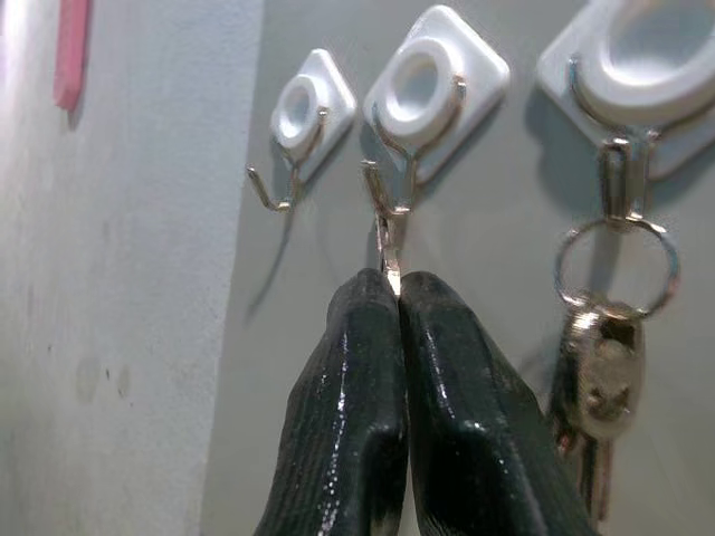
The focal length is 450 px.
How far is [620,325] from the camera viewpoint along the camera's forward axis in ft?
0.289

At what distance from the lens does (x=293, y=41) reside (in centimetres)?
19.7

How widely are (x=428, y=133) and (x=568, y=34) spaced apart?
42 mm

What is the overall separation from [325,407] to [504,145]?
0.086 m

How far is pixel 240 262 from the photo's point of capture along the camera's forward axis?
0.216m

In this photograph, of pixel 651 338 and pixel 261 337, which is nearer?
pixel 651 338

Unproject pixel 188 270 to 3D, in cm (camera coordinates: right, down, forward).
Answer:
(-9.7, 0.3, 26.2)

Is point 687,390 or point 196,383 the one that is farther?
point 196,383

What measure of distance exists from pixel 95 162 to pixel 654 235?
1.615 feet

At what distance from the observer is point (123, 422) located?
32.7 cm

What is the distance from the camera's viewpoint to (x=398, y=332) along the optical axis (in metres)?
0.075

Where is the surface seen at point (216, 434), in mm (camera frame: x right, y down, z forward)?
(-69, 83, 222)

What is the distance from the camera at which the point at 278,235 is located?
0.192 m

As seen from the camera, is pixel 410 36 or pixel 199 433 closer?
pixel 410 36

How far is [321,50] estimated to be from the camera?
0.578 feet

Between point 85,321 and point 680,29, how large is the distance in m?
0.482

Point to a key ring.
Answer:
[388,239]

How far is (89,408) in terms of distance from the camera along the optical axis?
395 millimetres
